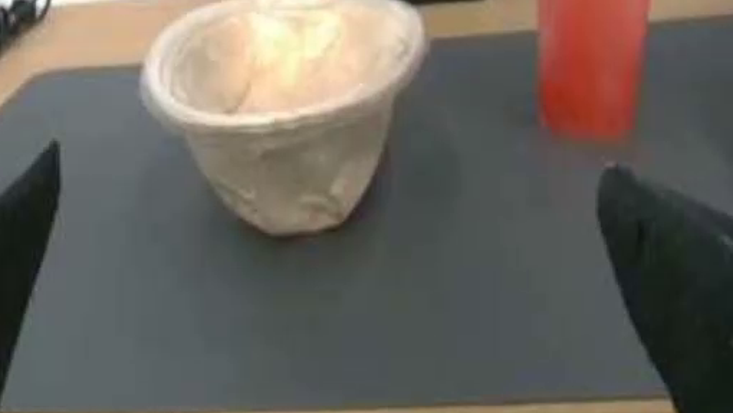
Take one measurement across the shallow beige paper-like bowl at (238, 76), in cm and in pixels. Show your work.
Real span ~ 13.5 cm
Endpoints: (156, 42), (385, 138)
Span in pixels = sqrt((385 - 156)**2 + (138 - 42)**2) = 248 px
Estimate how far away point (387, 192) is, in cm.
39.9
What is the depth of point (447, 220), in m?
0.366
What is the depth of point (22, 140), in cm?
52.1
